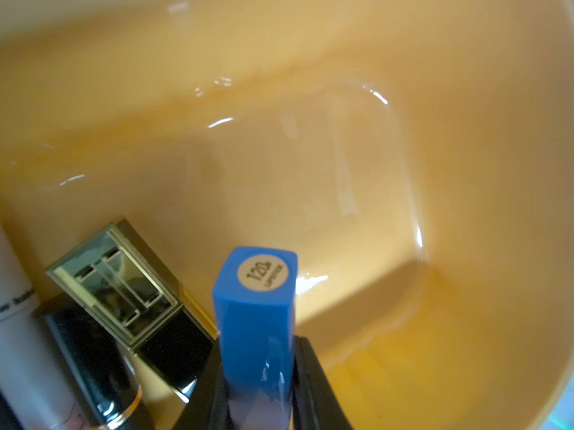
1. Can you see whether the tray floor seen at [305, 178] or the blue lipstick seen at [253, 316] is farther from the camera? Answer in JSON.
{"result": "tray floor"}
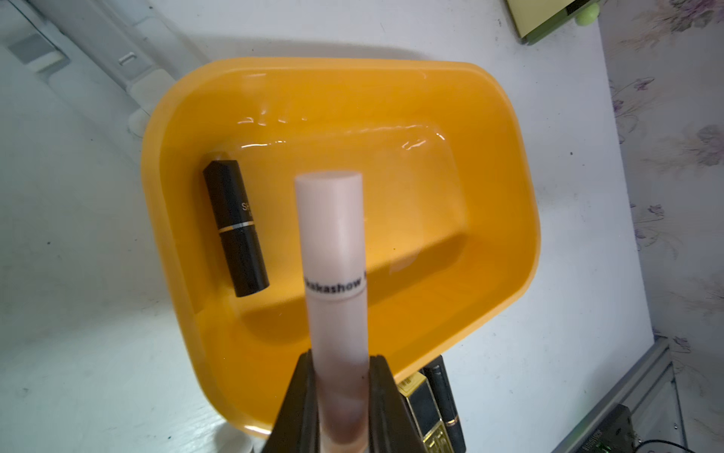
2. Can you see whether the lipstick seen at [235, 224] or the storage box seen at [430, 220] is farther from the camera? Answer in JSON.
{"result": "storage box"}
